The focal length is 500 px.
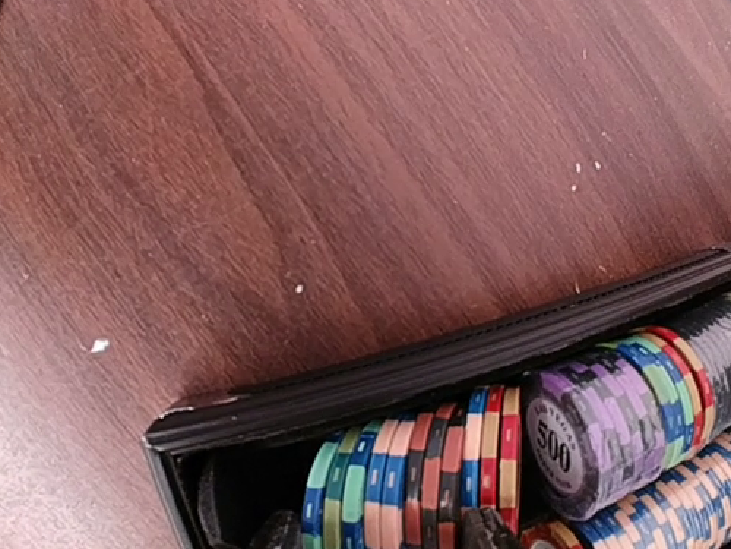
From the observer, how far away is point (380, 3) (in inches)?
5.04

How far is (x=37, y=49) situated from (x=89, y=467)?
0.373 ft

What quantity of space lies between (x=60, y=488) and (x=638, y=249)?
19.0 centimetres

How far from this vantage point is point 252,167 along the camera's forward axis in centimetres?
12.1

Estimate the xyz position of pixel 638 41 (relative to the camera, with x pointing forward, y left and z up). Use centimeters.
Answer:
(15.0, -10.0, 8.6)

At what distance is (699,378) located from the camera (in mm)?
102

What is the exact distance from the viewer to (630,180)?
148 mm

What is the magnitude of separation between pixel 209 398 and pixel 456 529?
6.1 centimetres

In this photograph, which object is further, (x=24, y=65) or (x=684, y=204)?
(x=684, y=204)

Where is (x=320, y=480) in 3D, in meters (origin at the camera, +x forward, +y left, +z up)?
(0.091, 0.009, -0.040)

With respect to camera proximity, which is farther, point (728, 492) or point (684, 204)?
point (684, 204)

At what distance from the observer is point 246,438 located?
9.0 cm

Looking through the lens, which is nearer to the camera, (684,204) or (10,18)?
(10,18)

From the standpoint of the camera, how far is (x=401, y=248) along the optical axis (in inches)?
5.10

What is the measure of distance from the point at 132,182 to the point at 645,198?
0.16 meters

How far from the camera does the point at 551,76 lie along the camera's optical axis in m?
0.14

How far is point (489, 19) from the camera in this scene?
0.445 ft

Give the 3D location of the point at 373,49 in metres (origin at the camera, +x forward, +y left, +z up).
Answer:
(0.128, -0.002, 0.062)

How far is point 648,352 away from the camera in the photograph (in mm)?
110

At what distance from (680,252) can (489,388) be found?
10.4 cm

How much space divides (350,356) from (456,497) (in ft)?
0.16
